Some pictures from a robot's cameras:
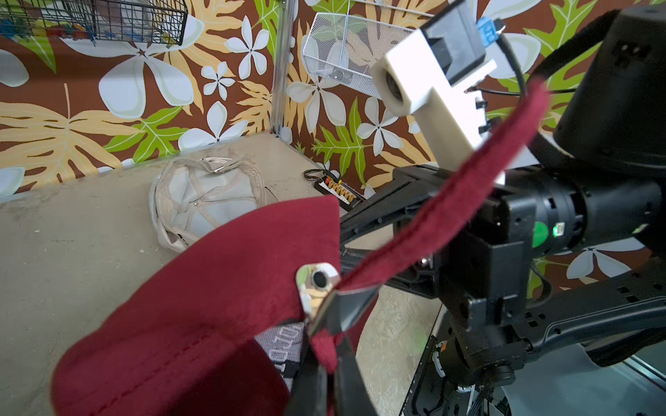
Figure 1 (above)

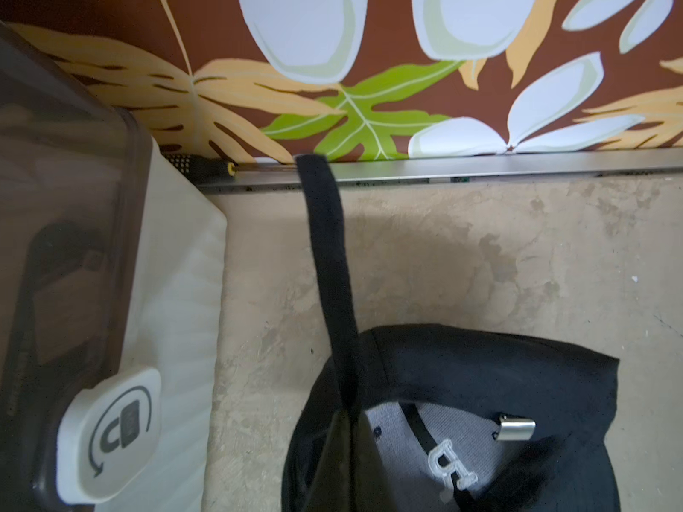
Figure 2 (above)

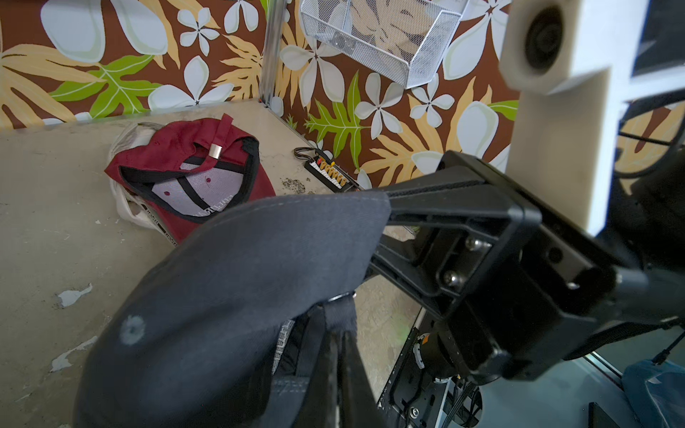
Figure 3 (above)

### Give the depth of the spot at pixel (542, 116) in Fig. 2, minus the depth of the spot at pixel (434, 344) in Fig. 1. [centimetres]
-17.4 cm.

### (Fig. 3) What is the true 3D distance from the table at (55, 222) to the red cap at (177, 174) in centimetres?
17.8 cm.

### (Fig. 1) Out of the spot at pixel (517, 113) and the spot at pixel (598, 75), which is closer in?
The spot at pixel (517, 113).

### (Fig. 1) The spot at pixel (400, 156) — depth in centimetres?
64.0 cm.

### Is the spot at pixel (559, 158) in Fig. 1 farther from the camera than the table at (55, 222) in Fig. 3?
No.

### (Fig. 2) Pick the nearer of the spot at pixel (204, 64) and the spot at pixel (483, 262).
The spot at pixel (204, 64).

